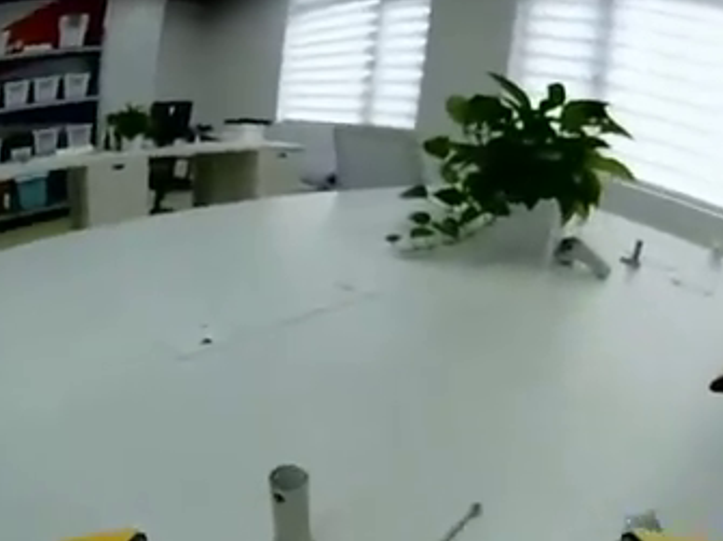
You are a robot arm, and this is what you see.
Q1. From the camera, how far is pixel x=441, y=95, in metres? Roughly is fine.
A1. about 2.85 m

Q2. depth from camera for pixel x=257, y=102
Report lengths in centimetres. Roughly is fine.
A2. about 441 cm

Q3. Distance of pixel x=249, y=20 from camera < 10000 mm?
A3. yes

